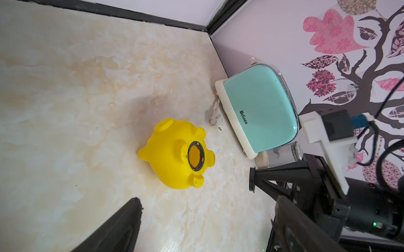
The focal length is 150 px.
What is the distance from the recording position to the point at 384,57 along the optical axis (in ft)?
1.384

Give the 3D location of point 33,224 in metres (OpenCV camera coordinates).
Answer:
(-0.193, 0.106, 0.186)

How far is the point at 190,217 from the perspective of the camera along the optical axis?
329mm

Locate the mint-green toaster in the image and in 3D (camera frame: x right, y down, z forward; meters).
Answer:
(258, 107), at (0.175, -0.054, 0.460)

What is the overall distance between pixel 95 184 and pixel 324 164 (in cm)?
33.9

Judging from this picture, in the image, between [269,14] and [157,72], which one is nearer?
[157,72]

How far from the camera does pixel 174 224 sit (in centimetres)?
29.9

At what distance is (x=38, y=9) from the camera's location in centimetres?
24.0

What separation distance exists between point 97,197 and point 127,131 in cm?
10.5

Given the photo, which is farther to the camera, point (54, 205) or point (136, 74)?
point (136, 74)

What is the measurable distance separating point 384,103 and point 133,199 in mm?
717

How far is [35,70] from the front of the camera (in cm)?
22.0

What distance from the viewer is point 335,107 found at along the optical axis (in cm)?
52.5

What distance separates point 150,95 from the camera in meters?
0.341

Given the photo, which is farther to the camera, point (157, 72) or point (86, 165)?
point (157, 72)

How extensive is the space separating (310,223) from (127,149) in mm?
275

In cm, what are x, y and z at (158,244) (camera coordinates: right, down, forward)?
(-7.4, 19.1, 27.1)

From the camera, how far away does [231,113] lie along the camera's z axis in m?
0.501
